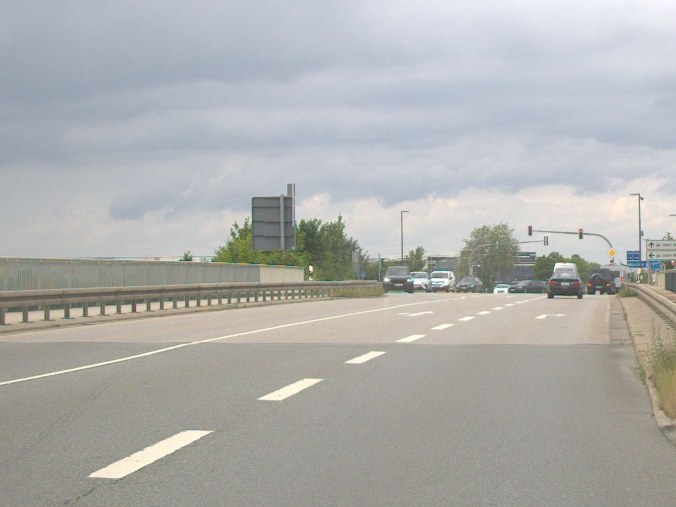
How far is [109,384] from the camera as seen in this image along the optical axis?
18.8 meters

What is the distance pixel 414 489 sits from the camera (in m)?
10.7

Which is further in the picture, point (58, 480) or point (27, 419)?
point (27, 419)

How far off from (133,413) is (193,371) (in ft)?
17.5

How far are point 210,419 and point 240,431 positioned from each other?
98 centimetres

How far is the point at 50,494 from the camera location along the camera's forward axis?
10517 millimetres

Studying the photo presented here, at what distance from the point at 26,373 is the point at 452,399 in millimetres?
5671

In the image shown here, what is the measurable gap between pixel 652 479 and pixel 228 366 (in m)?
11.2

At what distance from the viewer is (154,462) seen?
39.9ft

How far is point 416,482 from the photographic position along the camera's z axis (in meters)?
11.1

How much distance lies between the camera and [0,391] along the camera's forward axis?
17704 mm

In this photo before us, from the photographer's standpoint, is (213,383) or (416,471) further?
(213,383)

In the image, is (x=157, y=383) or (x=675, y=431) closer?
(x=675, y=431)

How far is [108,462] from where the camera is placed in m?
12.0

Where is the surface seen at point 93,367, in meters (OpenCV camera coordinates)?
(-3.07, 1.42, 21.94)

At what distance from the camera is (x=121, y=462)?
12.0 meters

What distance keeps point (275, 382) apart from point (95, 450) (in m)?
6.65

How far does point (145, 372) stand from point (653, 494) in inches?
432

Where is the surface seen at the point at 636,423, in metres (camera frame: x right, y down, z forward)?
(2.58, 1.46, 14.93)

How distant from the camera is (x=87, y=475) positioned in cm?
1146

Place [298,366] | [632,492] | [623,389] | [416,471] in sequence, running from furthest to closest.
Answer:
[298,366] → [623,389] → [416,471] → [632,492]

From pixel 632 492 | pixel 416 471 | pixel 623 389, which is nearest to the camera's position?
pixel 632 492

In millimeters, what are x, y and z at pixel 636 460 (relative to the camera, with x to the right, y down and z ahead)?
(2119, 1463, 12316)
